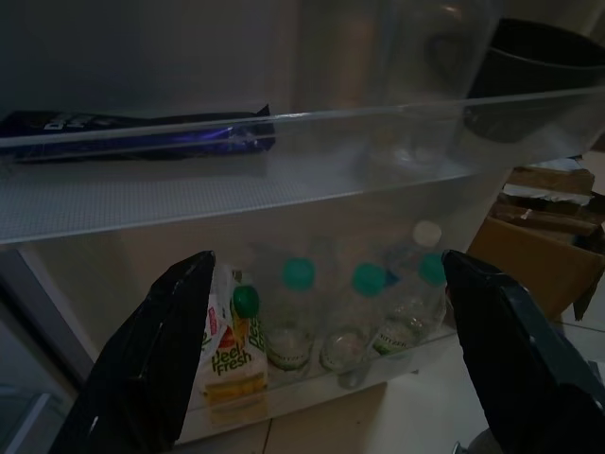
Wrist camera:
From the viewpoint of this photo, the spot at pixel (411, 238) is 408 mm away.
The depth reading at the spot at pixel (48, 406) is 483 mm.
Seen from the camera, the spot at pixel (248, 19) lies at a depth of 268 mm.
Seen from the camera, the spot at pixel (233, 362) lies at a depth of 351 mm.
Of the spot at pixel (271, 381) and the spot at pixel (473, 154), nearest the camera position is the spot at pixel (473, 154).
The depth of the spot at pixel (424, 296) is 415 mm.
